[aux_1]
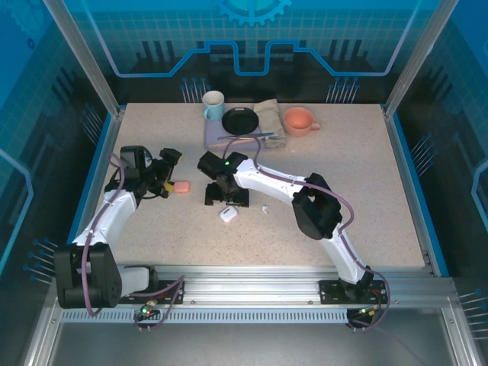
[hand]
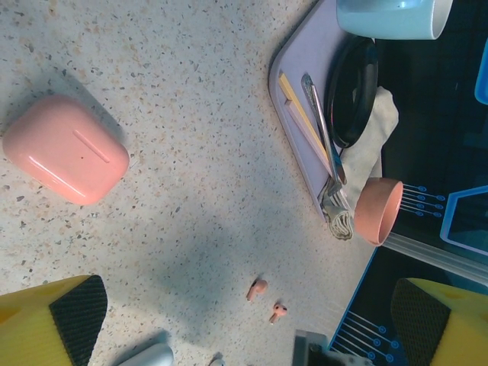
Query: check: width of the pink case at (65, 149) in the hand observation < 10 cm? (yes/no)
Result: yes
